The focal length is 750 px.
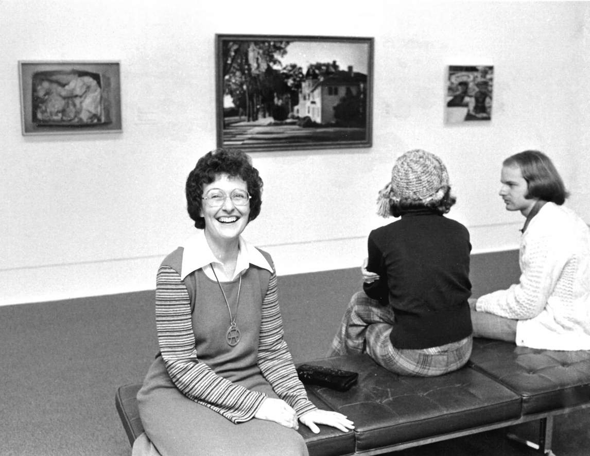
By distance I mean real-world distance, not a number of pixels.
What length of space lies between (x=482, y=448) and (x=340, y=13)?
5806mm

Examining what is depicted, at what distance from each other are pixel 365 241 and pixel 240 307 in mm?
6109

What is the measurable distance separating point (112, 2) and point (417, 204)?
4.86m

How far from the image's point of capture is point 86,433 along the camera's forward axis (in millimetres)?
4887

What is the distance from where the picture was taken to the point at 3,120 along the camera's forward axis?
25.0 ft

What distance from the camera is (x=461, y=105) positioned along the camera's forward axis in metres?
9.77

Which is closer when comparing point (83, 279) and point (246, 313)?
point (246, 313)

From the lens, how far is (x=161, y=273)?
3.48 meters

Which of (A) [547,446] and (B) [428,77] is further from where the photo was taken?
(B) [428,77]

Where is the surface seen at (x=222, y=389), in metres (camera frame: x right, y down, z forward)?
(-0.34, 0.75, 3.47)

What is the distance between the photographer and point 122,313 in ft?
25.1

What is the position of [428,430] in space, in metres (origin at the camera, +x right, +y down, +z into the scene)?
(0.68, 1.04, 3.84)

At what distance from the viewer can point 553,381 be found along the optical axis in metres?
4.27

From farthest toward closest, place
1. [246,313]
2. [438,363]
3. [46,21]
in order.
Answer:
1. [46,21]
2. [438,363]
3. [246,313]

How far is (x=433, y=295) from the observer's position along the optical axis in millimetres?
4273

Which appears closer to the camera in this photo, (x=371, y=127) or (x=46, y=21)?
(x=46, y=21)

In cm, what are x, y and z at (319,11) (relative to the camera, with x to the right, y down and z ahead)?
(29, -255, 881)

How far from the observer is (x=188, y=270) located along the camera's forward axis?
3484 mm

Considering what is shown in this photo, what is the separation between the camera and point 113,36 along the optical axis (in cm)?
788

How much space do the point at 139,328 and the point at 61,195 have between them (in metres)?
1.86

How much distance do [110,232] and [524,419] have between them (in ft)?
17.7

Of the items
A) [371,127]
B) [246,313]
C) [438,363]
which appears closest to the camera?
[246,313]

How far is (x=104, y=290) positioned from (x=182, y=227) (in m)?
1.12
